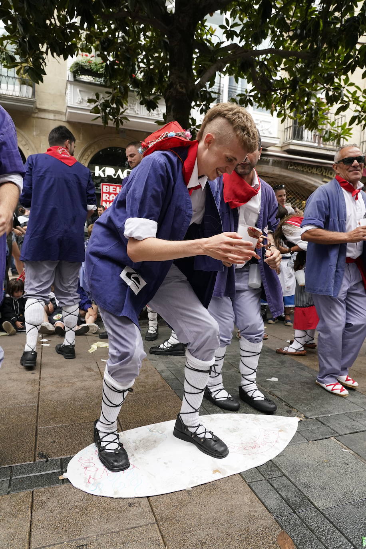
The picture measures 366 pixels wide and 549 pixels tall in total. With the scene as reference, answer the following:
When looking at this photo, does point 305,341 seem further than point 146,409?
Yes

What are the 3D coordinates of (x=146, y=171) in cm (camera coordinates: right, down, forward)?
(-18, -51, 198)

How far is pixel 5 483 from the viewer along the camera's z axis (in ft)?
6.97

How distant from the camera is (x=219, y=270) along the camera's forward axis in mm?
2387

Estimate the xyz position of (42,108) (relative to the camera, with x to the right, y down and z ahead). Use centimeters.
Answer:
(-484, -576, 1377)

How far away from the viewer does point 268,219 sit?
3.41 meters

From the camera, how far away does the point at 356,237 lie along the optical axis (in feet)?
11.3

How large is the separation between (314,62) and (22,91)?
10.4 meters

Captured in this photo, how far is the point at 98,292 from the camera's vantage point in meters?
2.18

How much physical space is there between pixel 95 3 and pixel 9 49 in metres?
10.4

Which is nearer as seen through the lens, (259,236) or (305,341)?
(259,236)

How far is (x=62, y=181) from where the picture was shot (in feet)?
13.7

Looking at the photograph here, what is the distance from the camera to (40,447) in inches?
98.0

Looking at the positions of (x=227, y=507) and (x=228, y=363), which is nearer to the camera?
(x=227, y=507)

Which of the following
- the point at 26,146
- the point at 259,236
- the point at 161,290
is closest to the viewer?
the point at 161,290

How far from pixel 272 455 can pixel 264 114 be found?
16307mm

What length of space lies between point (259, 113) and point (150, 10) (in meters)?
12.7

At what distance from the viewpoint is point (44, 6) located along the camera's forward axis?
485cm

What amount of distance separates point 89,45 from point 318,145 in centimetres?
1169

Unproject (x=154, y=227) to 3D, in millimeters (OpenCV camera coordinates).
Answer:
(-141, -229, 1939)

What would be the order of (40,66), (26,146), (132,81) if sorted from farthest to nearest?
(26,146) → (132,81) → (40,66)

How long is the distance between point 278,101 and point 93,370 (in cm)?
667

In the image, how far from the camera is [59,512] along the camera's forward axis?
6.21ft
